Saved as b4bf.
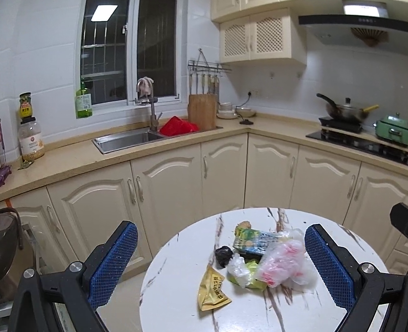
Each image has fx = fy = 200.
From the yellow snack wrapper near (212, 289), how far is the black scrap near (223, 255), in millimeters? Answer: About 80 mm, straight-line.
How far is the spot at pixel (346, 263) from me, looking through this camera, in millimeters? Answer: 68 mm or so.
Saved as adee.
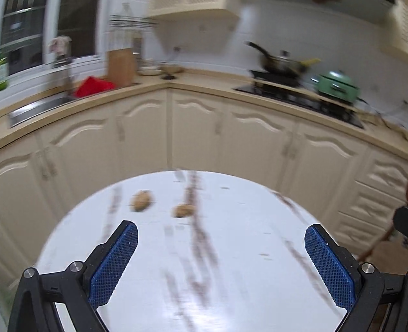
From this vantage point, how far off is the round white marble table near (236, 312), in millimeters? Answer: 221 mm or so.
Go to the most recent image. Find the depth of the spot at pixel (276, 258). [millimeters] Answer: 298 mm from the camera.
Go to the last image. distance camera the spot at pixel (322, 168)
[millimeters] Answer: It's about 1006 mm away.
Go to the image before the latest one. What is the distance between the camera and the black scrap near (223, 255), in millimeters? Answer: Somewhere near 382 mm.
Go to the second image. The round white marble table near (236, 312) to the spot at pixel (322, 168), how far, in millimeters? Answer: approx 1021 mm
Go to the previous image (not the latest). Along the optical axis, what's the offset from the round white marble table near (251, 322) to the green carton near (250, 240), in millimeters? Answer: About 153 mm.
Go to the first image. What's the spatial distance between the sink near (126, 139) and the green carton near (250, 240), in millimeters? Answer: Straight line: 1090 mm.
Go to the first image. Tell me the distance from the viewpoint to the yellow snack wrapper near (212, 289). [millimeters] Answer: 318 mm or so.
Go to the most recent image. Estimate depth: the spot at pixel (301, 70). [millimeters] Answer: Somewhere near 1087 mm.
